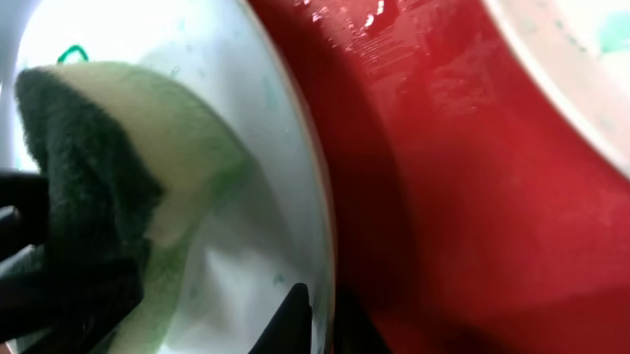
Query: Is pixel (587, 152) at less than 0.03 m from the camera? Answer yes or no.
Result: No
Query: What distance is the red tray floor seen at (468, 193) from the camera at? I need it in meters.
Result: About 0.076 m
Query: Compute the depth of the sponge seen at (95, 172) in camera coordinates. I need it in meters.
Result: About 0.087 m
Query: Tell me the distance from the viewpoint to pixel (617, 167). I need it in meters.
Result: About 0.063 m
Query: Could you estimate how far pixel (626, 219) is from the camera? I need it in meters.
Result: About 0.064 m
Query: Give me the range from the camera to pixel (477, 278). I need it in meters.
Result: About 0.079 m
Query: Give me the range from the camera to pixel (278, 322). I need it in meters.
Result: About 0.071 m
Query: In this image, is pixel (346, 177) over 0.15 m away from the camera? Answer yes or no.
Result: No
